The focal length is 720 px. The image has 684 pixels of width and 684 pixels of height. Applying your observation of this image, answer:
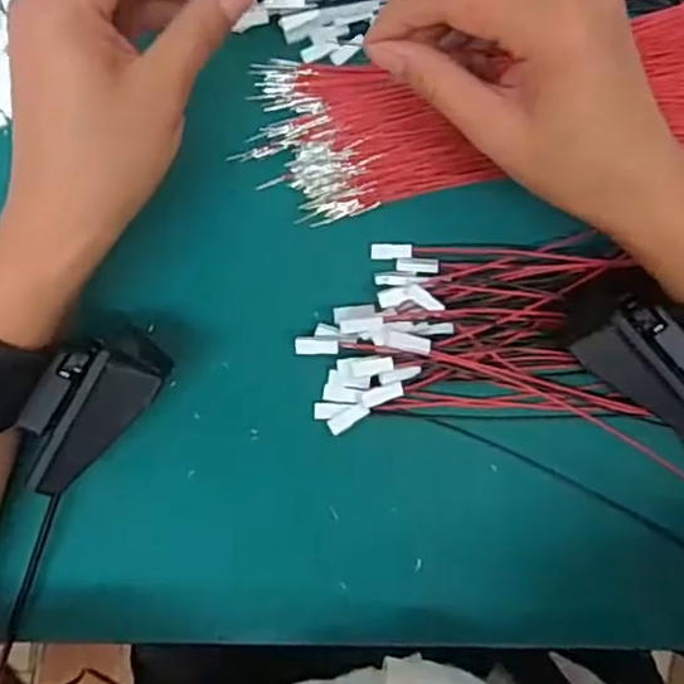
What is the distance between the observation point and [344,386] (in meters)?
0.338

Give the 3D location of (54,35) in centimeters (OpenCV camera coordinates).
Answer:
(-9.6, -10.3, 22.8)

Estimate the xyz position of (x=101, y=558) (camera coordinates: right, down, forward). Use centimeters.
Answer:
(-11.1, 9.6, 34.9)

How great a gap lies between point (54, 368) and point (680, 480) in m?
0.279

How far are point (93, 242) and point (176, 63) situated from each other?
7.1 centimetres

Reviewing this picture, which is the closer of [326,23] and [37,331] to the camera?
[37,331]

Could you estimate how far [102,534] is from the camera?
34.7 centimetres

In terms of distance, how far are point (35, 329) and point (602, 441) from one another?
25.5 cm

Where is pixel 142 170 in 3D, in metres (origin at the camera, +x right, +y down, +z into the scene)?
(-0.071, -0.062, 0.252)

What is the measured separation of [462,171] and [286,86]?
95mm

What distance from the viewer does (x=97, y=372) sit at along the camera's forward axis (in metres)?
0.281

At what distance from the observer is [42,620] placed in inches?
13.41

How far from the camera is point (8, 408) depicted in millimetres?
273

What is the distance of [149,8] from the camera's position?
0.915 ft

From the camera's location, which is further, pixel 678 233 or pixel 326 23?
pixel 326 23

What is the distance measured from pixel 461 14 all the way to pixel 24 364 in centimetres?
20.1

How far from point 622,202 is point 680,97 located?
0.371 feet

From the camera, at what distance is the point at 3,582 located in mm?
326

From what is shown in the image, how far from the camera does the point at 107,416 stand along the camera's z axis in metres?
0.294

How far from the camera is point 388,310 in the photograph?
1.090ft
